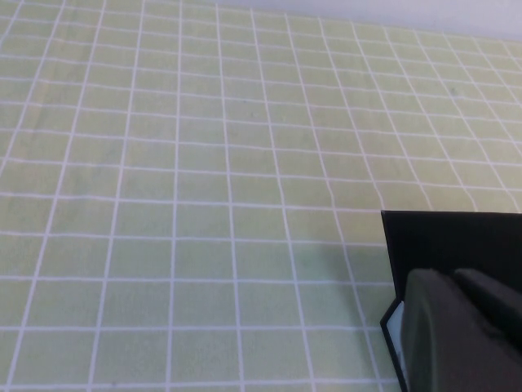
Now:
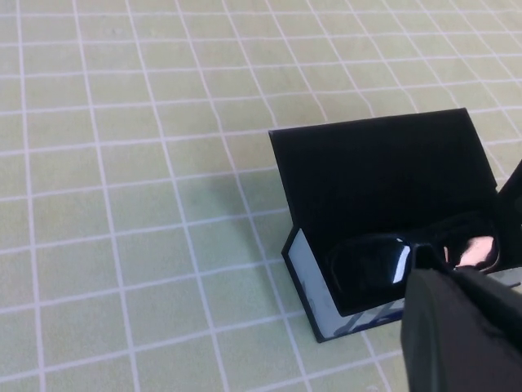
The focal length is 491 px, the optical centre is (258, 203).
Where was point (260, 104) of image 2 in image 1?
[370, 188]
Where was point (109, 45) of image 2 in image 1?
[247, 125]
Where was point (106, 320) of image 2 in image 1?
[224, 352]
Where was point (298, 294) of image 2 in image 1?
[393, 362]
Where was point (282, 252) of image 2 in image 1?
[381, 322]
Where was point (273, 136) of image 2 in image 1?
[385, 215]
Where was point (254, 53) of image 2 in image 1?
[368, 143]
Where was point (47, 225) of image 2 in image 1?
[185, 264]
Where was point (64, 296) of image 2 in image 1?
[192, 325]
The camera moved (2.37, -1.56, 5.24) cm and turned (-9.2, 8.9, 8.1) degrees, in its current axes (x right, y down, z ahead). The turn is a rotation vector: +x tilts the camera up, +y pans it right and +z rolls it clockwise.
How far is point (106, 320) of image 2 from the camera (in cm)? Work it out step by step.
In image 1: (224, 352)
Lens distortion: small
With the camera's turn undone = (224, 352) rotated by (9.2, -8.9, -8.1) degrees = (164, 280)
Shift in x = 164 - 106 = 58 px
Pixels from centre = 164 - 258 = -94 px
Depth = (focal length * move right - pixels from centre * move ahead) / shift = (491 * 2.37 - (-94) * 5.24) / 58 = (1163.67 - (-492.56)) / 58 = 1656.23 / 58 = 28.6 cm
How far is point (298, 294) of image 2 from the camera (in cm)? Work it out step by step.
In image 1: (393, 362)
Lens distortion: small
With the camera's turn undone = (393, 362) rotated by (9.2, -8.9, -8.1) degrees = (325, 261)
Shift in y = 261 - 294 = -33 px
Pixels from centre = 261 - 203 = 58 px
Depth = (focal length * move down - pixels from centre * move ahead) / shift = (491 * (-1.56) - 58 * 5.24) / (-33) = (-765.96 - 303.92) / (-33) = -1069.88 / (-33) = 32.4 cm
